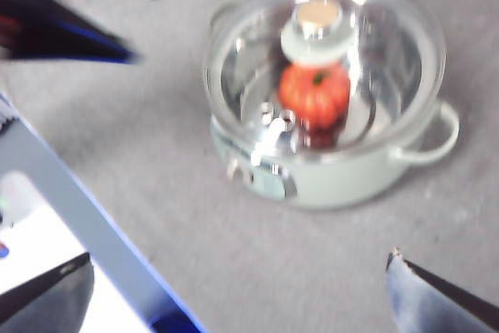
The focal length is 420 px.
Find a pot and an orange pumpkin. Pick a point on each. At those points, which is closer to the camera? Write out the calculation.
Pot: pixel (337, 174), depth ~ 40.1 cm
Orange pumpkin: pixel (314, 93), depth ~ 44.2 cm
Compare the depths: 40.1 < 44.2
Answer: pot
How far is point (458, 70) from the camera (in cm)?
54.6
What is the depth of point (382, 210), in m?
0.488
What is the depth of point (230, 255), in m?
0.498
